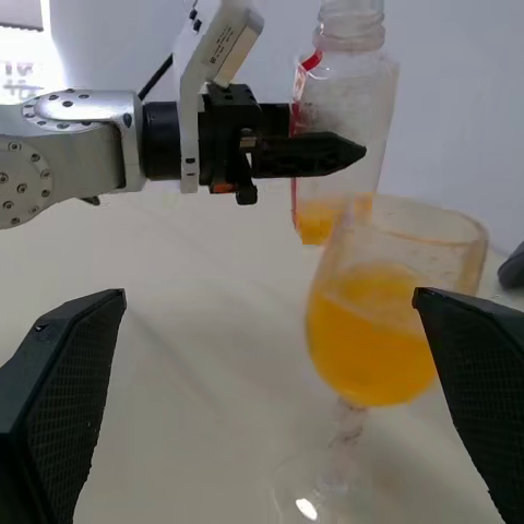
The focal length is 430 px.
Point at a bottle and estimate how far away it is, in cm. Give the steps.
Pixel: (345, 87)
Opposite edges: (294, 121), (390, 124)
Apparent span = √((390 − 294)² + (124 − 121)²) = 96 px
True span ≈ 5.9 cm
Distance = focal length × true span ÷ apparent span = 430 × 5.9 ÷ 96 = 26.4 cm
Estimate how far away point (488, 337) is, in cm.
7.7
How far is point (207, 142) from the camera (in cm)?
24.3
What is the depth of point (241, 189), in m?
0.270
